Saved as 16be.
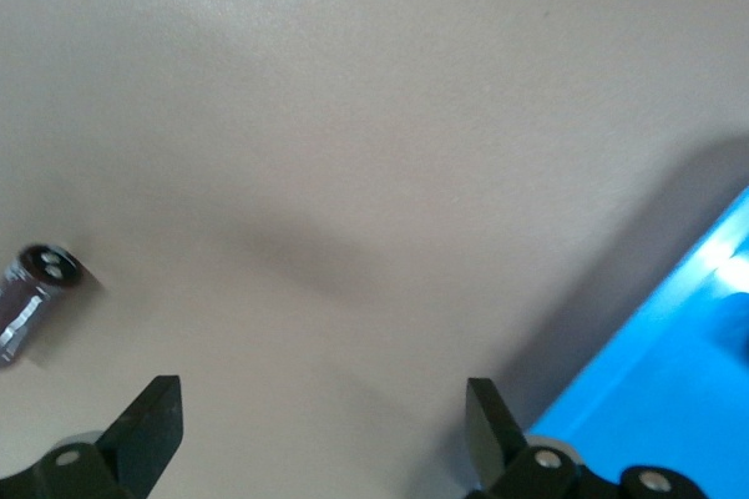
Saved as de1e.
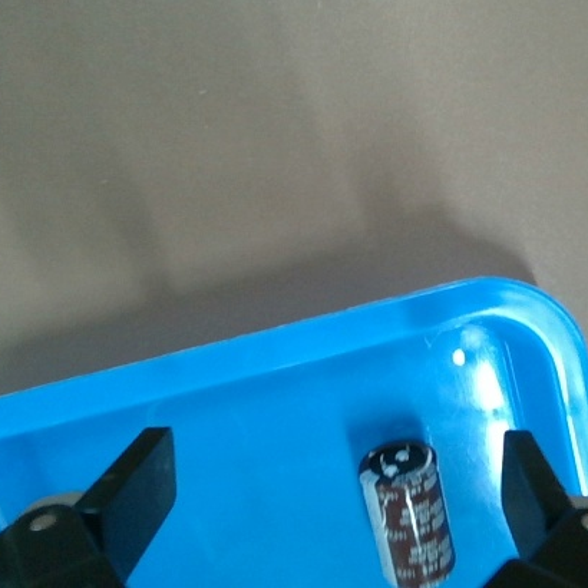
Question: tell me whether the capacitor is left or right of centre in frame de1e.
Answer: Right

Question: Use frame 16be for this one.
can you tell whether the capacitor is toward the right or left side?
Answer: Left

